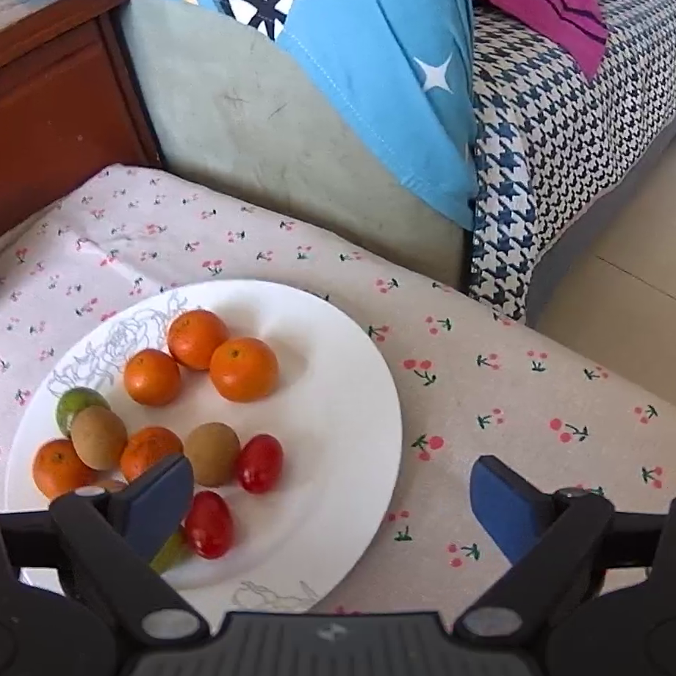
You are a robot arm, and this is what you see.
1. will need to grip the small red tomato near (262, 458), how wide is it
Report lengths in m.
That'd be about 0.020 m.
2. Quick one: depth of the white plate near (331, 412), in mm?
Looks like 254 mm.
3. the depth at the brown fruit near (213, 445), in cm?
Roughly 23.1 cm.
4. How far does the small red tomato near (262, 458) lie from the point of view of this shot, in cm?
The camera is 22.9 cm from the small red tomato near (262, 458).
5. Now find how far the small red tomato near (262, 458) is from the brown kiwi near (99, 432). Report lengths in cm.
About 7.7 cm.
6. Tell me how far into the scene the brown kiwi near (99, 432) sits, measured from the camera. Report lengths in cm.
Depth: 23.2 cm.
